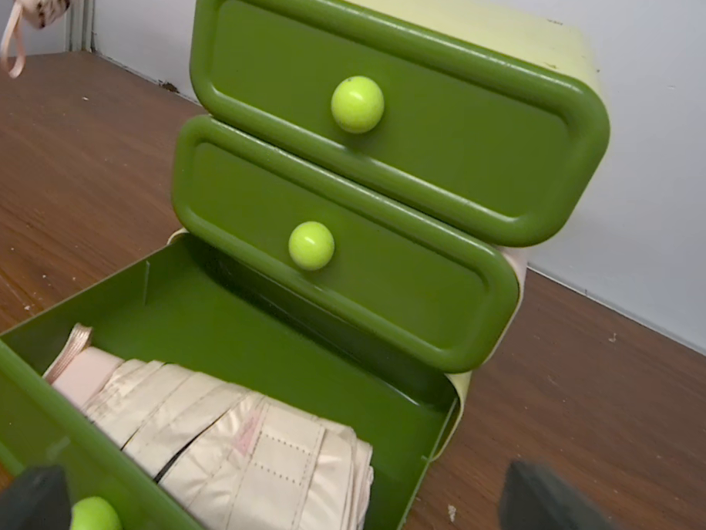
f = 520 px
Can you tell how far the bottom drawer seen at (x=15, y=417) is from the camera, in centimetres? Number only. 22.4
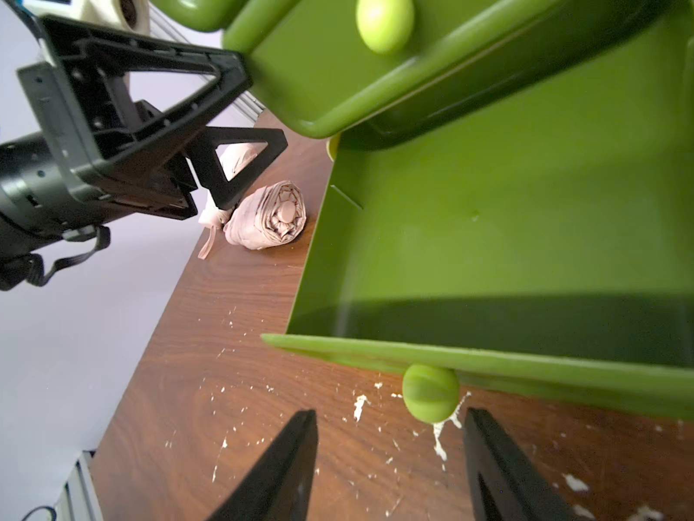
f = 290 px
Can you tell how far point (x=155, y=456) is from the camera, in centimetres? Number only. 35.1
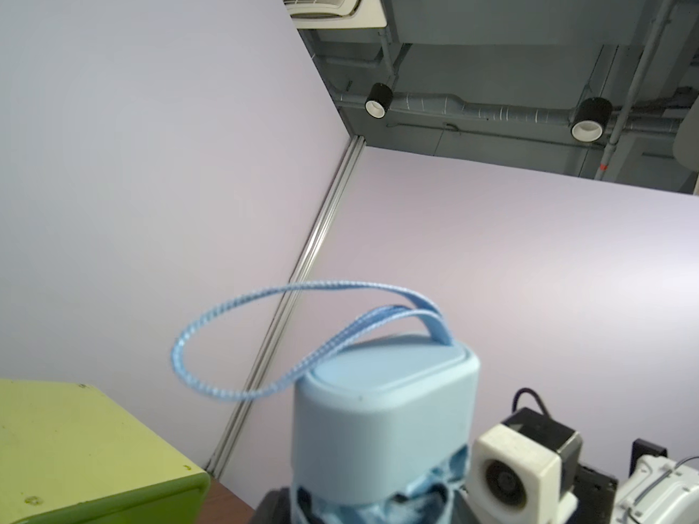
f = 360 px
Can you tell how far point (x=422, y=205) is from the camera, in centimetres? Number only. 94.5
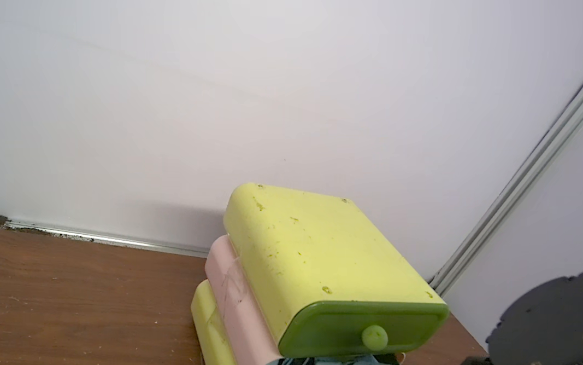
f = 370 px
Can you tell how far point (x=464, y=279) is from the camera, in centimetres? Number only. 94.9
